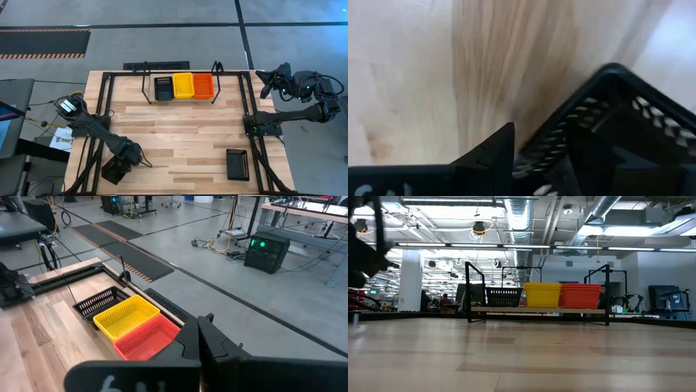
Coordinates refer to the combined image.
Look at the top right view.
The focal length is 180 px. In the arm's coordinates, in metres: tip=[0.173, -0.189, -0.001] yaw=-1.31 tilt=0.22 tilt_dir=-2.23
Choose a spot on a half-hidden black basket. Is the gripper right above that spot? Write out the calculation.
Half-hidden black basket: pixel (609, 125)
Going straight down, the gripper lands at: (535, 116)
Offset right in the image ~ 0.046 m
Offset up in the image ~ 0.000 m
Image right, in the arm's axes = (cos(yaw), sin(yaw)) = (cos(-1.31), sin(-1.31)) = (0.258, -0.966)
Image up, in the arm's axes = (-sin(yaw), cos(yaw)) = (0.966, 0.258)
Move = offset right * image right + offset up * image up = 0.046 * (0.258, -0.966) + 0.000 * (0.966, 0.258) = (0.012, -0.044) m
Goal = tip + move = (0.173, -0.189) + (0.012, -0.044) = (0.185, -0.233) m
Distance to move = sqrt(0.012**2 + (-0.044)**2) = 0.046 m
Lined up (within 0.02 m)? 0.046 >= 0.02, so no
